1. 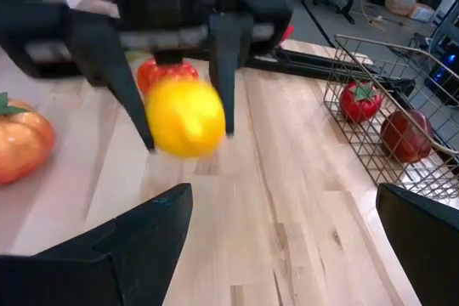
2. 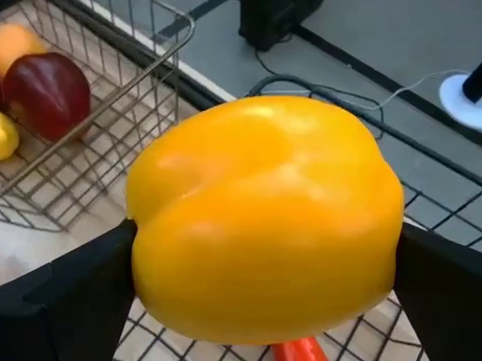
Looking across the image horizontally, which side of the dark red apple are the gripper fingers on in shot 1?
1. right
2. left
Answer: 2
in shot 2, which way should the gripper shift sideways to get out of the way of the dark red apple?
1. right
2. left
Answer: 1
